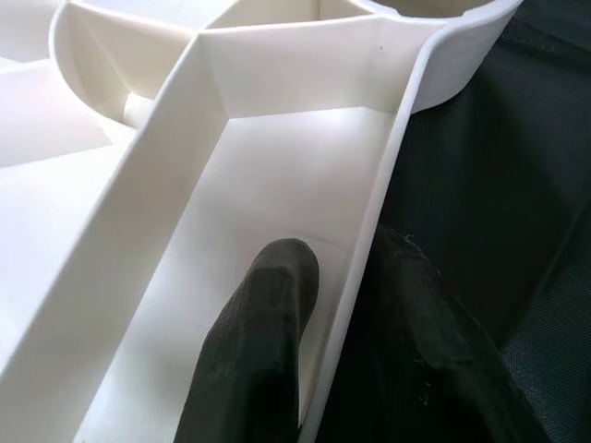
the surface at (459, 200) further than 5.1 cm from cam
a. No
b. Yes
b
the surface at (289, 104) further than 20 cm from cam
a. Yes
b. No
b
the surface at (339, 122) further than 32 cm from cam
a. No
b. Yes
a
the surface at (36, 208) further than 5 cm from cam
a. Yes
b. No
a
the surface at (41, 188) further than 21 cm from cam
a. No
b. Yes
a
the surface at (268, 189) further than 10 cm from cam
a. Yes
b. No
a
